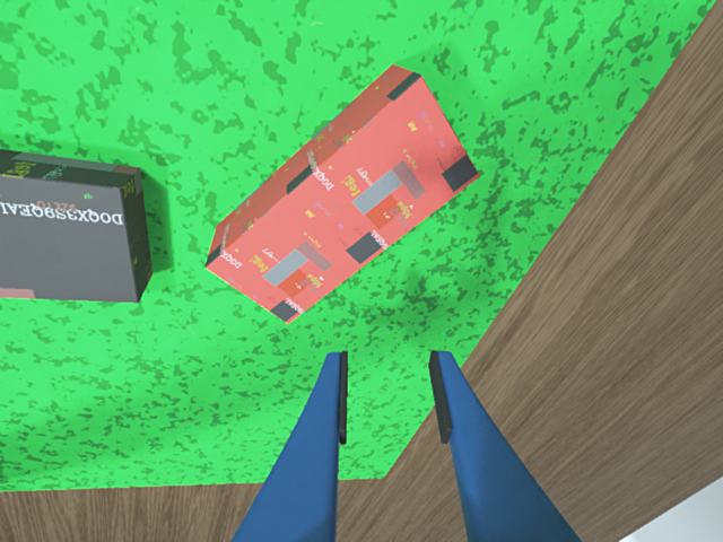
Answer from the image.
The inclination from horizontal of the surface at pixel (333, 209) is 0 deg.
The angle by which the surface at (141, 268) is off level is 90 deg.
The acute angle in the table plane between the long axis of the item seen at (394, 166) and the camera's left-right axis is 38 deg.
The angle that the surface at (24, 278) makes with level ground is 0 deg.
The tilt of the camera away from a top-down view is 37 deg.
